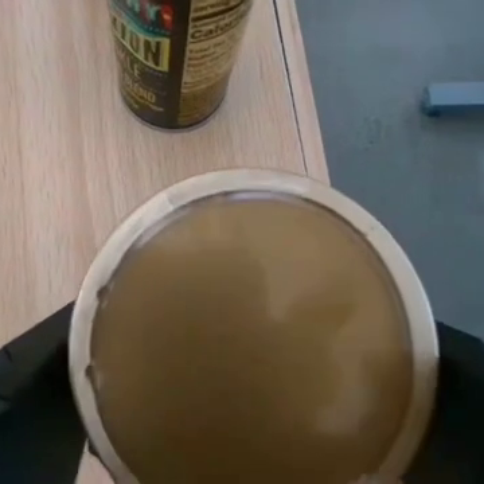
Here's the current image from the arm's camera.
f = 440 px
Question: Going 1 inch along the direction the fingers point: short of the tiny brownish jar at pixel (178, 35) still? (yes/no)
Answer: Yes

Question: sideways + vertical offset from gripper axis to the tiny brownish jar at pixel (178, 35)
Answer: 0.5 inches to the left, 2.6 inches up

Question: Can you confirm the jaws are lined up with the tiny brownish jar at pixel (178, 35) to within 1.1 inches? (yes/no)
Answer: No

